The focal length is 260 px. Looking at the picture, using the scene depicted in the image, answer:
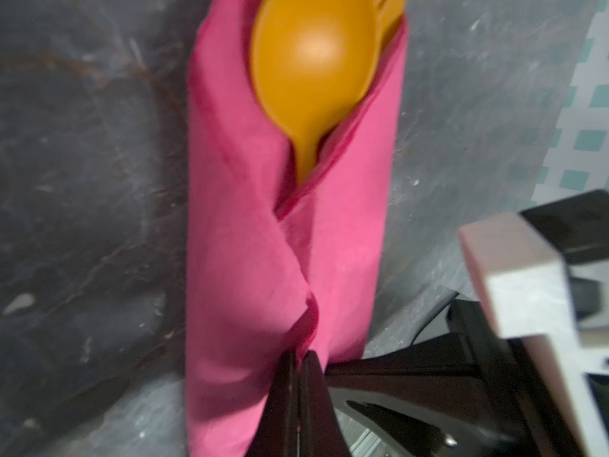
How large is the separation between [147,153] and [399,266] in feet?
0.553

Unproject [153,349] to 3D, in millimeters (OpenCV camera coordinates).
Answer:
(-50, 38, 85)

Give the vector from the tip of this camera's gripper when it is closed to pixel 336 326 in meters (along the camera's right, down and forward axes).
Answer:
(0.020, -0.001, 0.039)

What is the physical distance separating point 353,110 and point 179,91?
0.184ft

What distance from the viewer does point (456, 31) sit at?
0.476ft

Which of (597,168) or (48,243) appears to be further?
(597,168)

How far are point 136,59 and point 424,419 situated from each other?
166mm

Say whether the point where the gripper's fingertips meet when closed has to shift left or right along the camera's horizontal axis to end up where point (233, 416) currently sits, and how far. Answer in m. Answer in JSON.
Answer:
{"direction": "left", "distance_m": 0.024}

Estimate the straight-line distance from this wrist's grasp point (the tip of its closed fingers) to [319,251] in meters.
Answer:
0.042

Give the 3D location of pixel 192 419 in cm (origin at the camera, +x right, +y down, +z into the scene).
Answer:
(-4.2, 6.7, 9.7)

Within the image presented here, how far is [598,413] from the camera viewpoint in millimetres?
92

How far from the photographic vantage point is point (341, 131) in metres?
0.090

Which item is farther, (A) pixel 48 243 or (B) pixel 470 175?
(B) pixel 470 175

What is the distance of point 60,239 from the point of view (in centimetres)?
6.1

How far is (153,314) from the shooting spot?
0.266ft

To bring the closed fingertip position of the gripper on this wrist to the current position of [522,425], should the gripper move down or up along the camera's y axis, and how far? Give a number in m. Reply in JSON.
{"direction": "down", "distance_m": 0.026}

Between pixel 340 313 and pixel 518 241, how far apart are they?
78mm

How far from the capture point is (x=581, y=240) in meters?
0.075

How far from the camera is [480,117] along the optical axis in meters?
0.202

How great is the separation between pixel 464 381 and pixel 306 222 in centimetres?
10.1

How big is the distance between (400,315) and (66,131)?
227 mm

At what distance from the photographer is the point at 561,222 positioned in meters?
0.083

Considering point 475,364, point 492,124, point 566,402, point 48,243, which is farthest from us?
point 492,124

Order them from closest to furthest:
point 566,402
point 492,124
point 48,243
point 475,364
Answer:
point 48,243 < point 566,402 < point 475,364 < point 492,124

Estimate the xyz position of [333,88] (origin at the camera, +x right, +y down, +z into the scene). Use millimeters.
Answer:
(10, -43, 83)

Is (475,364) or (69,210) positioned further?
(475,364)

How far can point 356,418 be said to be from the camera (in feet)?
0.492
